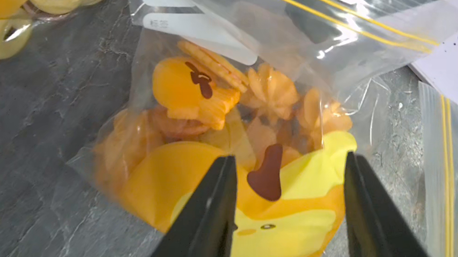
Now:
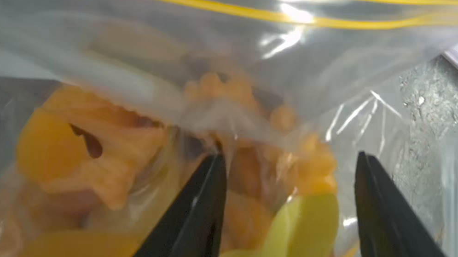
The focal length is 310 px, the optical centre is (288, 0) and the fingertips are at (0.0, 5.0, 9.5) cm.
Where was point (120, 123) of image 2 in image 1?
[223, 75]
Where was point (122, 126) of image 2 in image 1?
[224, 77]
